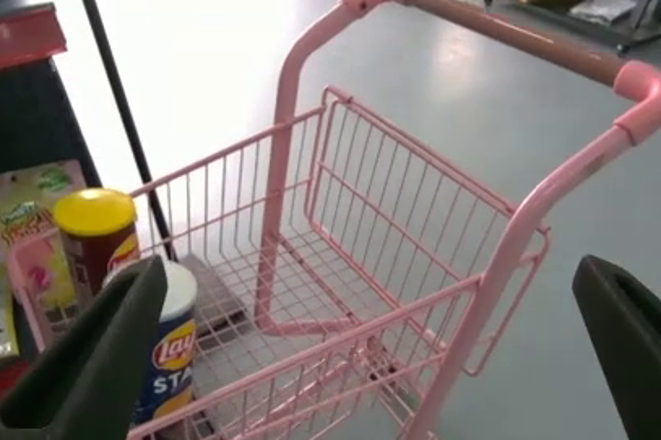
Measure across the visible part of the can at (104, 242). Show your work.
Real span ≈ 6.2 cm
Endpoints: (65, 254), (135, 234)
Span in pixels = √((135 − 65)² + (254 − 234)²) = 73 px
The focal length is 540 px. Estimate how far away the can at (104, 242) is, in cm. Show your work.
Distance = focal length × real span ÷ span in pixels = 540 × 6.2 ÷ 73 = 45.9 cm
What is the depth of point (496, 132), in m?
2.161
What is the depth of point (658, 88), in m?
0.428
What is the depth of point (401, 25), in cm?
294.5
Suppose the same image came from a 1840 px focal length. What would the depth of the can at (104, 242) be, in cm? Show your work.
Distance = focal length × real span ÷ span in pixels = 1840 × 6.2 ÷ 73 = 156.3 cm
